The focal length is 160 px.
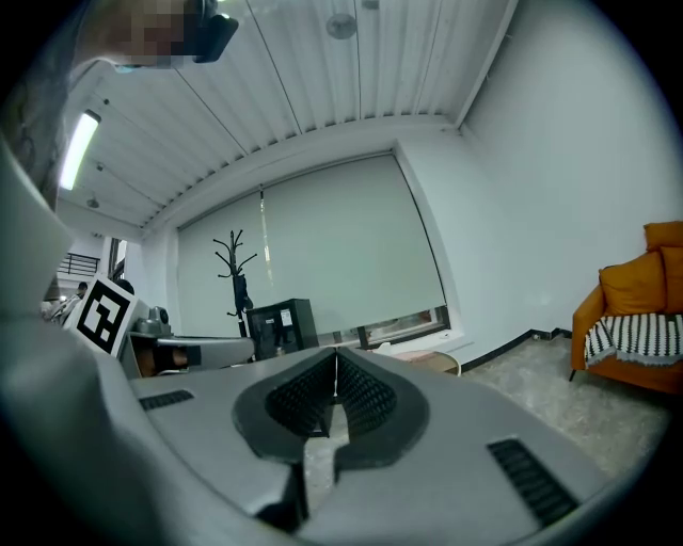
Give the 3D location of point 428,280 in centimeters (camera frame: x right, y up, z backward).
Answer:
(86.0, -9.7, -147.7)

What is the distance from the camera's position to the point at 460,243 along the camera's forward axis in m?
1.291

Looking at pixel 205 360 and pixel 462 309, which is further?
pixel 462 309

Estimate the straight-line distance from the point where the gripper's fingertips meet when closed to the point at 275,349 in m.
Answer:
1.098

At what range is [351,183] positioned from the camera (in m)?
1.688

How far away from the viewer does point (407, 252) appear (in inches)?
60.38

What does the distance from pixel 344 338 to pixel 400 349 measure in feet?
1.999

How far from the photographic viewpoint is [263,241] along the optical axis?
1.722 meters

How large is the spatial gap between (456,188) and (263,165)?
2.159 meters

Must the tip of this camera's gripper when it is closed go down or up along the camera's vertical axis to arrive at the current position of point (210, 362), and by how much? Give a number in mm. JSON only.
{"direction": "down", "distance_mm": 33}

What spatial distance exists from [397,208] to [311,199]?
95.2 centimetres

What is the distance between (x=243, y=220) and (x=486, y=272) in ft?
8.934

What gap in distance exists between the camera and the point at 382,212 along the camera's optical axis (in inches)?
63.32

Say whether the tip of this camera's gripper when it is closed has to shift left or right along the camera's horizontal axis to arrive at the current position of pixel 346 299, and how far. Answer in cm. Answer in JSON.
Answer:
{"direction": "right", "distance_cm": 5.7}

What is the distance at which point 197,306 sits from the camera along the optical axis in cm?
174.3

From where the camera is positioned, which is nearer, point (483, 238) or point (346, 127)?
point (483, 238)

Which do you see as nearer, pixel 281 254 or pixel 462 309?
pixel 462 309

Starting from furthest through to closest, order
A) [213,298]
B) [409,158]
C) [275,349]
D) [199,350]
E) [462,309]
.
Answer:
[213,298]
[409,158]
[462,309]
[275,349]
[199,350]

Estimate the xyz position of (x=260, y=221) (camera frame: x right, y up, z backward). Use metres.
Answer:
(-0.951, 0.593, -1.760)

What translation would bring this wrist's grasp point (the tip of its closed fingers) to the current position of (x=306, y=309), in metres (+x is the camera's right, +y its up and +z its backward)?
(-0.265, -0.254, -1.139)

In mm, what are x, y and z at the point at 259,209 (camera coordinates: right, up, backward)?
(-991, 754, -1784)

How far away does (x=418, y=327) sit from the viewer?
5.404 feet

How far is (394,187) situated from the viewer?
1631mm

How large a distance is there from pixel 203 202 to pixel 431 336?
329.5 cm

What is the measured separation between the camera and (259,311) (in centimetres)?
102.7

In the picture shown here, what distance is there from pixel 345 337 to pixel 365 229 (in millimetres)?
1166

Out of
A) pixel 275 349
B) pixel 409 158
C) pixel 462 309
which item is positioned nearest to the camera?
pixel 275 349
